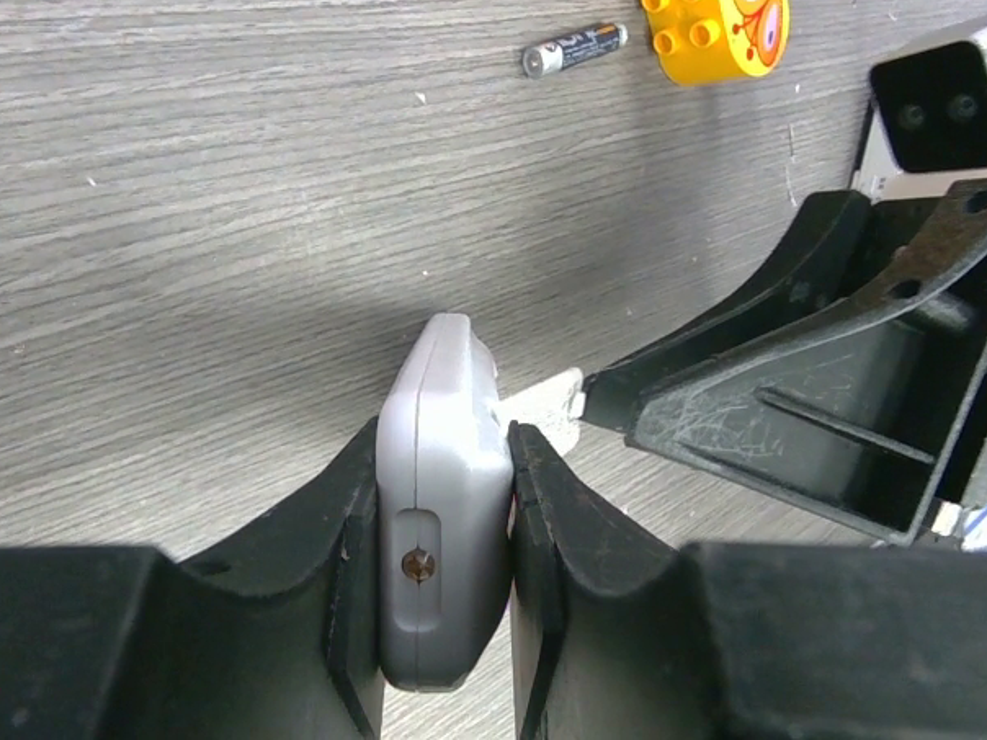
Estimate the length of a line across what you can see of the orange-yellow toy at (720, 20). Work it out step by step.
Physical size ~ 5.1 cm
Edge pixels: (649, 20), (788, 20)
Apparent size = 788 - 649 = 139 px
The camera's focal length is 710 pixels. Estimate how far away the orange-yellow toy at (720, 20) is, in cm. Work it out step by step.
Depth = focal length * physical size / apparent size = 710 * 5.1 / 139 = 26.1 cm
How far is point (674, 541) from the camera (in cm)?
32.6
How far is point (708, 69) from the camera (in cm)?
26.0
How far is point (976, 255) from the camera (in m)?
0.175
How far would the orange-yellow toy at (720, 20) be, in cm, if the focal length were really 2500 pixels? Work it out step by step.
Depth = focal length * physical size / apparent size = 2500 * 5.1 / 139 = 91.7 cm
